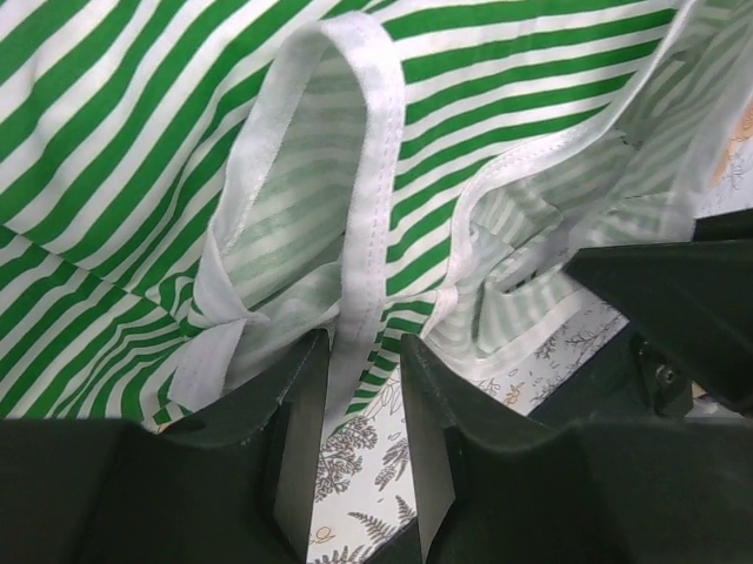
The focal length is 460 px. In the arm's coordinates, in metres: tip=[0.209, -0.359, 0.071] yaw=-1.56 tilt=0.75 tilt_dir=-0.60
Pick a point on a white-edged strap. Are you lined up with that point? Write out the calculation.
White-edged strap: at (359, 212)
Where the gripper would land, going straight down: (363, 341)
Offset right in the picture ≈ -0.012 m
Offset up in the picture ≈ 0.044 m
Picture right, in the arm's axes = (cos(yaw), sin(yaw)) = (cos(-1.56), sin(-1.56)) = (0.011, -1.000)
Picture up, in the arm's axes = (-sin(yaw), cos(yaw)) = (1.000, 0.011)
Move = offset right × picture right + offset up × picture up = -0.012 × (0.011, -1.000) + 0.044 × (1.000, 0.011) = (0.044, 0.012) m
Goal = tip + move = (0.209, -0.359) + (0.044, 0.012) = (0.253, -0.347) m
Distance to move = √(0.044² + 0.012²) = 0.046 m
Lined up (within 0.02 m)? 0.046 ≥ 0.02, so no
